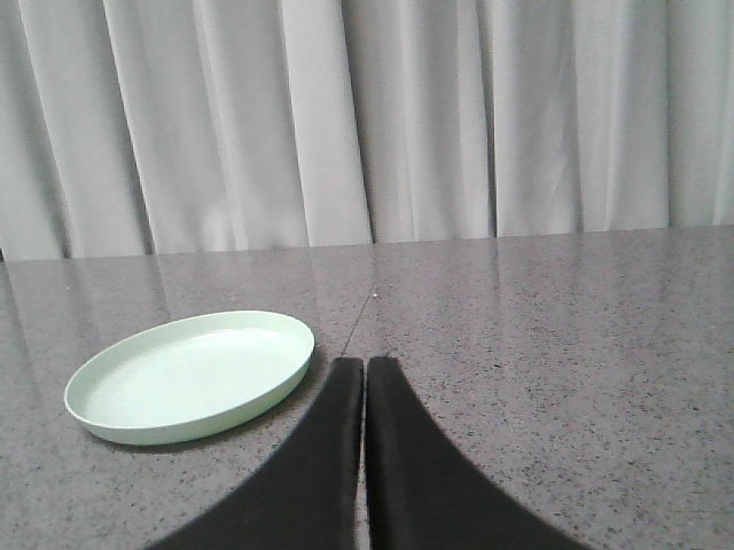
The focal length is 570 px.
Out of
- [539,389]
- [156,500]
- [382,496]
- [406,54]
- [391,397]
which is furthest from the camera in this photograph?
[406,54]

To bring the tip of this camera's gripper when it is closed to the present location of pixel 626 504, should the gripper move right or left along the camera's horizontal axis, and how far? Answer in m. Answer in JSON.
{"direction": "right", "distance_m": 0.127}

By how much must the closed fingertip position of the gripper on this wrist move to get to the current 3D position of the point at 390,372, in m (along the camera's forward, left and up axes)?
(-0.013, -0.005, 0.008)

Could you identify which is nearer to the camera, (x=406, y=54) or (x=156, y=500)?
(x=156, y=500)

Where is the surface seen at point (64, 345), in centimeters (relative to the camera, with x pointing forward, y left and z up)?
(54.6, 28.7, -8.7)

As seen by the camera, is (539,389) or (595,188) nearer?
(539,389)

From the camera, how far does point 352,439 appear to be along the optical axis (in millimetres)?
84

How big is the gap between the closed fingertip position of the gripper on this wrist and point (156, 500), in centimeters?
25.2

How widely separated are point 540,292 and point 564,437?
240mm

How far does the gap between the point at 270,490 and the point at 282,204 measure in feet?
2.50

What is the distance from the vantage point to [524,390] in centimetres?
38.8

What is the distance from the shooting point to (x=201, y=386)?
17.14 inches

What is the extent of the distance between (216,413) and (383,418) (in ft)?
0.96

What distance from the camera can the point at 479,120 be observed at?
2.447ft

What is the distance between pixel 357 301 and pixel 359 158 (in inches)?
10.13

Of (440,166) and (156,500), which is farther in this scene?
(440,166)

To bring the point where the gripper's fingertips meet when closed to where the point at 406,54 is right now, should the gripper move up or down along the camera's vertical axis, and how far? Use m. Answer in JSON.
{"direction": "up", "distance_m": 0.284}

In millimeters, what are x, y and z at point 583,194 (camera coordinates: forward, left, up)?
(759, -291, 81)

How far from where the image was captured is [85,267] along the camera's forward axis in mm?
828

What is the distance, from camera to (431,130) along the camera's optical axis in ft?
2.45

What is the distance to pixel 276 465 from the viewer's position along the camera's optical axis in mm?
76

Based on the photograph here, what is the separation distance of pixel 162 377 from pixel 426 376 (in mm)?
210

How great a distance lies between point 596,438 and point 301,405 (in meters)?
0.19

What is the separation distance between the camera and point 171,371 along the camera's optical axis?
465 mm

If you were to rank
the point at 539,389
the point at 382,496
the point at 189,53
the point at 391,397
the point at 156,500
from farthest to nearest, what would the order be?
the point at 189,53, the point at 539,389, the point at 156,500, the point at 391,397, the point at 382,496

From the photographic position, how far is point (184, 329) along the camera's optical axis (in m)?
0.52

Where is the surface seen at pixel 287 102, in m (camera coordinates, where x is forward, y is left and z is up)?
(0.787, 0.108, 0.211)
